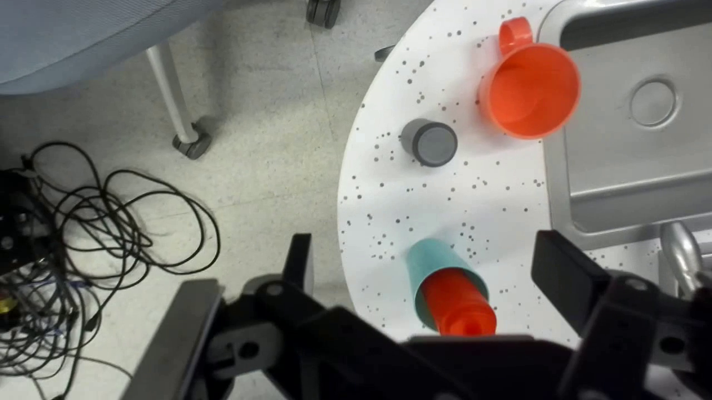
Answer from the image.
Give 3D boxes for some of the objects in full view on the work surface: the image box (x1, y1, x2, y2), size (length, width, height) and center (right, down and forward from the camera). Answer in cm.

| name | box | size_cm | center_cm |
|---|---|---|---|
| orange mug | [478, 17, 581, 139] | [6.5, 5.6, 4.0] | [10.5, -7.4, 26.6] |

